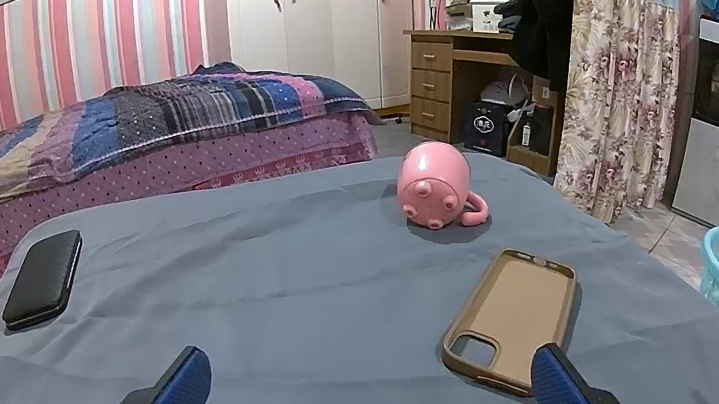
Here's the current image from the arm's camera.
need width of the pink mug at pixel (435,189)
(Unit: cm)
8.3 cm
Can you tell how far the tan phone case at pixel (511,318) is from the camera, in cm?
27.7 cm
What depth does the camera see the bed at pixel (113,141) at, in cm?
95.8 cm
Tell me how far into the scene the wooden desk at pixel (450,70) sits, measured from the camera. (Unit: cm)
224.4 cm
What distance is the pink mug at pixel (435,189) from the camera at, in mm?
378 mm
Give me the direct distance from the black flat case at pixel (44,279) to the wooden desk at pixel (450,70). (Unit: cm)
238.3 cm
